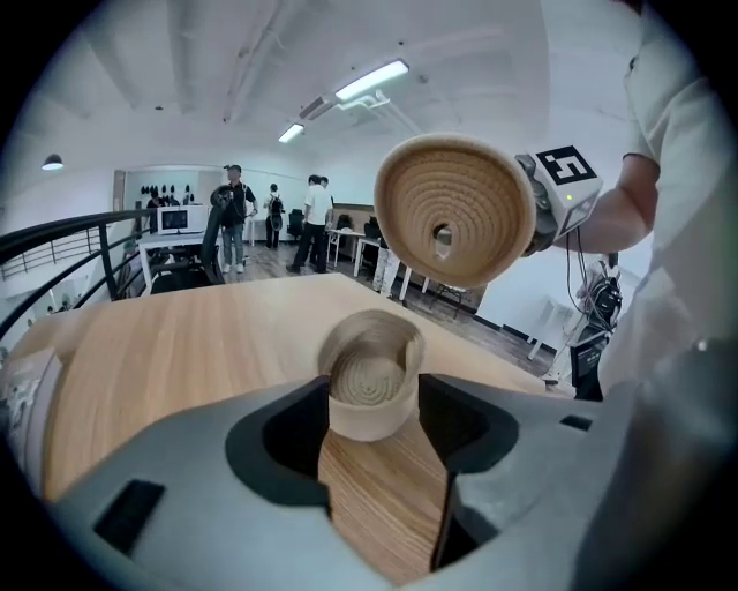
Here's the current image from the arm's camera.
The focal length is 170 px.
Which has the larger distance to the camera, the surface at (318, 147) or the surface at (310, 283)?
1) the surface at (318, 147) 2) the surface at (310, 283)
1) the surface at (318, 147)
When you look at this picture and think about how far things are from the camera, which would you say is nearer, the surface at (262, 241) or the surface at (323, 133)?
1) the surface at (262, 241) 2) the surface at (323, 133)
2) the surface at (323, 133)
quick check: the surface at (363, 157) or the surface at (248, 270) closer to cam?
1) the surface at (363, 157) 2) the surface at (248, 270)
2) the surface at (248, 270)
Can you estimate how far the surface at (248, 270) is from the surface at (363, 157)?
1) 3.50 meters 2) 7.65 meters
1) 3.50 meters
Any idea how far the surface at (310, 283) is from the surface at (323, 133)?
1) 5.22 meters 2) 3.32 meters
1) 5.22 meters
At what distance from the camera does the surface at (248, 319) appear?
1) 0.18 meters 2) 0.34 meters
2) 0.34 meters
